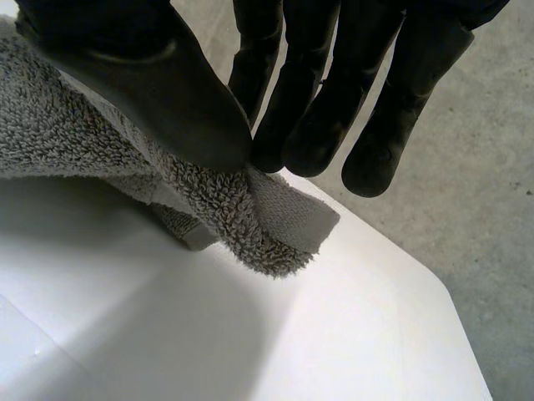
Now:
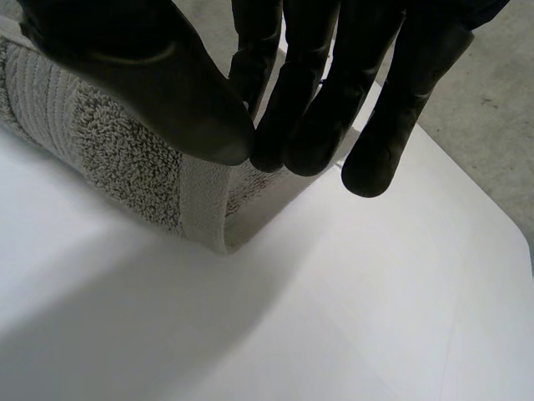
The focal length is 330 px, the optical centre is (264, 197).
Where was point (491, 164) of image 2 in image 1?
[396, 218]
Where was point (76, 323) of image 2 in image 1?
out of view
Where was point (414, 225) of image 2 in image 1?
[340, 308]
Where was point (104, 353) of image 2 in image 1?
out of view
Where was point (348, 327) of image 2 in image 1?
out of view
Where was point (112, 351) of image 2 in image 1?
out of view
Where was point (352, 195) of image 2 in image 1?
[265, 292]
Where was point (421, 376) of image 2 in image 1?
out of view
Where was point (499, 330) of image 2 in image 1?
out of view
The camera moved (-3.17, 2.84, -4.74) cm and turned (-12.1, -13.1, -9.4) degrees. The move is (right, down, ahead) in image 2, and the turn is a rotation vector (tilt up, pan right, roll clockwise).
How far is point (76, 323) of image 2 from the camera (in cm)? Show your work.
Same point in image 1: out of view, so can't triangulate
Depth ≈ 14.7 cm
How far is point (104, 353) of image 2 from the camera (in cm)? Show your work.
Same point in image 1: out of view, so can't triangulate
Depth ≈ 14.6 cm
